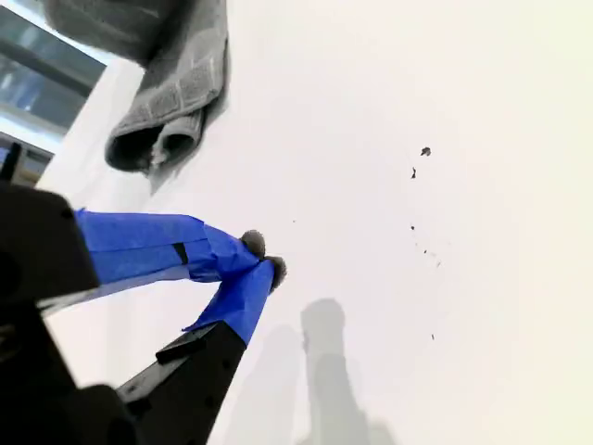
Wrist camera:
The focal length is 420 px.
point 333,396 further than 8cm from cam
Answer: yes
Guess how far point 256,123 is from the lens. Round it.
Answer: It's about 26cm away.
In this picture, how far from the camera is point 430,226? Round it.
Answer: Approximately 14cm.
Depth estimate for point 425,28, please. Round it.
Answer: About 18cm from the camera.
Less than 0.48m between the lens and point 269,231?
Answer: yes
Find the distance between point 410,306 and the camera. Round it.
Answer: Depth: 14cm.
